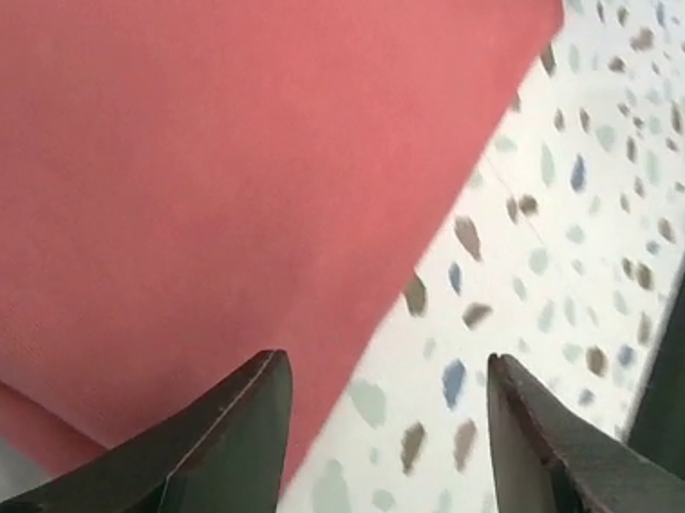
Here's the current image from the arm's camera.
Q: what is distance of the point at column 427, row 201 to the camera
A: about 9.9 inches
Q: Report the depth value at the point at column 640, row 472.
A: about 3.2 inches
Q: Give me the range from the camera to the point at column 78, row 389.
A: about 6.8 inches
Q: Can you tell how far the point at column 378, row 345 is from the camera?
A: about 10.0 inches
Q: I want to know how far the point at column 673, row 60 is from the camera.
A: about 16.6 inches
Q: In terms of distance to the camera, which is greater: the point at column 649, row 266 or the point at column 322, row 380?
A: the point at column 649, row 266
